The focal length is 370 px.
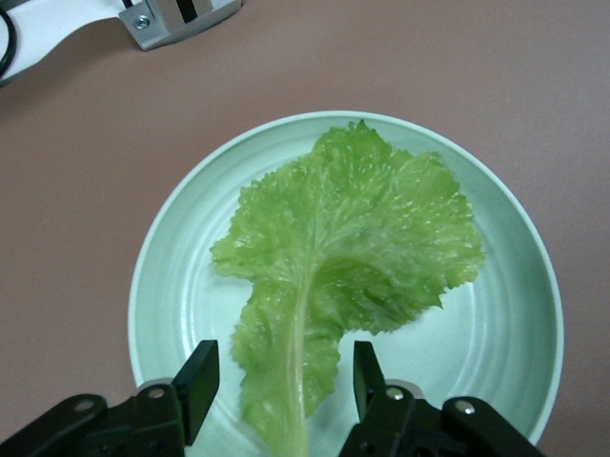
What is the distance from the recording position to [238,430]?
16.2cm

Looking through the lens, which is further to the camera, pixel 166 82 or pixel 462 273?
pixel 166 82

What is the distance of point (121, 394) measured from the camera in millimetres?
183

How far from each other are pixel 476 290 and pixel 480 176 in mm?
59

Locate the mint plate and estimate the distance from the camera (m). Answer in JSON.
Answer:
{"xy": [182, 285], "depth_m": 0.186}

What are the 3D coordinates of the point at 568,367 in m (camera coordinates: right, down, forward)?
(0.128, 0.067, 0.180)

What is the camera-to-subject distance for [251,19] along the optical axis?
0.865 feet

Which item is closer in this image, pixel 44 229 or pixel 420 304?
pixel 420 304

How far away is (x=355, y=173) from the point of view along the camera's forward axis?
198 mm

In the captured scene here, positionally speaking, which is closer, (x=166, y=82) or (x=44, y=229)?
(x=44, y=229)

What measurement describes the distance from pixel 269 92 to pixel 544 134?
0.174 m

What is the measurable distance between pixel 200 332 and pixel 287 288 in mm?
49

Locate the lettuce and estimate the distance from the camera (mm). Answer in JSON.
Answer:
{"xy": [353, 238], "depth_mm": 179}

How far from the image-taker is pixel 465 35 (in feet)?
0.829

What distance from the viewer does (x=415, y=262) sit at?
0.553 ft

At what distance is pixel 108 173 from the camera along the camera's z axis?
225 mm

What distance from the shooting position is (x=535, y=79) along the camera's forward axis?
0.239 meters

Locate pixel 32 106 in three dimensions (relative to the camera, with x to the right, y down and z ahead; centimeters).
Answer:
(-18.3, -8.4, 24.3)

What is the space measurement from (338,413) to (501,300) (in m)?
0.097
